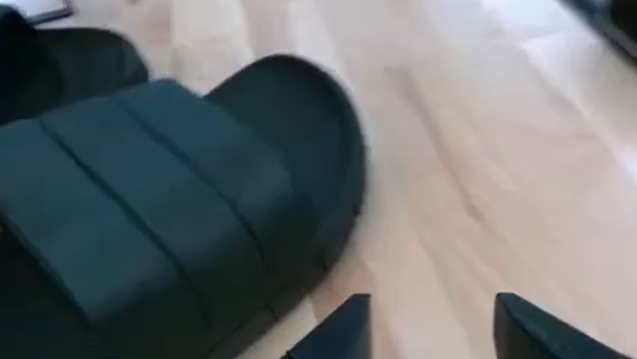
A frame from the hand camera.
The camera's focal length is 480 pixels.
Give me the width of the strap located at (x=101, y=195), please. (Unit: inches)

2.9 inches.

